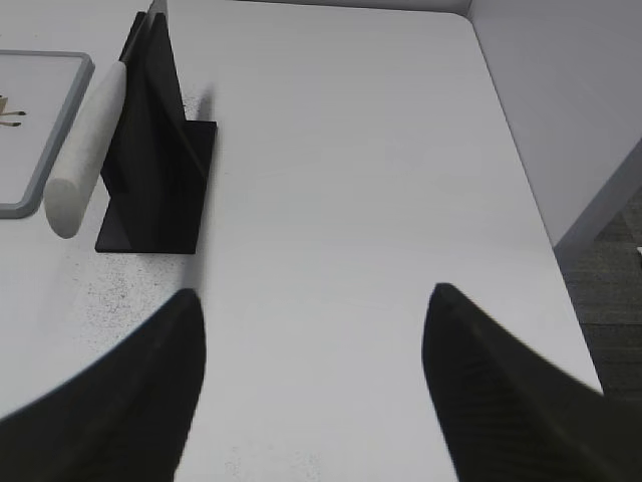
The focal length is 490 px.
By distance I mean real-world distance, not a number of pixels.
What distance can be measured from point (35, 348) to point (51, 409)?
0.325 m

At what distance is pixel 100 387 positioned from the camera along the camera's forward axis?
0.252 ft

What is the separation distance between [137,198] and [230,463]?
187mm

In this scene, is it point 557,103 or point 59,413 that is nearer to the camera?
point 59,413

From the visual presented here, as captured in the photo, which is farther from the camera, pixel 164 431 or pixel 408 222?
pixel 408 222

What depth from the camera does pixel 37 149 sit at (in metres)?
0.453

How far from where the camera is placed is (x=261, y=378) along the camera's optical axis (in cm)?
34.3

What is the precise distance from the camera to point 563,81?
1.410 feet

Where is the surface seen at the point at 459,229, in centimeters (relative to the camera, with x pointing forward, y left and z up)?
(43.3, -12.0, -0.6)

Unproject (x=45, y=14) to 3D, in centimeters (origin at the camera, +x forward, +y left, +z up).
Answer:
(58.6, 32.8, 24.6)

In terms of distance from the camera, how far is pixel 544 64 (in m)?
0.463

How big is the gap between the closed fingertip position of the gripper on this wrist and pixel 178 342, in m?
0.037

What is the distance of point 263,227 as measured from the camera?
0.421 meters

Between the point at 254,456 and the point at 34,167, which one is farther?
the point at 34,167

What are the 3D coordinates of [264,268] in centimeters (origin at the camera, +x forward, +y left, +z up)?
(39.6, 4.7, -3.7)

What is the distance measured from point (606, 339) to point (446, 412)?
4.000 feet

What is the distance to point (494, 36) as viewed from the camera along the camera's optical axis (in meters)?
0.573

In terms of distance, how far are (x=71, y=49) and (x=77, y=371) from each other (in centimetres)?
37.7

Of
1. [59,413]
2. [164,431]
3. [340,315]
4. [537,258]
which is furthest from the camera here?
[537,258]

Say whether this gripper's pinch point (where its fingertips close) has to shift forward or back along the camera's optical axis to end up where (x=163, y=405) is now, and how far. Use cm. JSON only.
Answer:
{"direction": "back", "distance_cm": 3.2}

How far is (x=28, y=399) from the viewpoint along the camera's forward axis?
0.325 meters

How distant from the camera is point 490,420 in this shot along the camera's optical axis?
0.084 metres

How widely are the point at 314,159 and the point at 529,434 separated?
1.367 ft

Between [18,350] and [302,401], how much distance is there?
20.0 cm

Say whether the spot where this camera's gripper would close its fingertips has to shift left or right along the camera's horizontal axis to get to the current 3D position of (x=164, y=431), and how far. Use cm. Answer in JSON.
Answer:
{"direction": "left", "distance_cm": 2.8}

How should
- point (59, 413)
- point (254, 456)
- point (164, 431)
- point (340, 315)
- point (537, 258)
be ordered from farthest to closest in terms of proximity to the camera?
point (537, 258) → point (340, 315) → point (254, 456) → point (164, 431) → point (59, 413)

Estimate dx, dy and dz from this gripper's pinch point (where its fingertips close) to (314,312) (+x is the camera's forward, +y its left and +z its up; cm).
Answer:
(25.4, 0.5, -4.3)
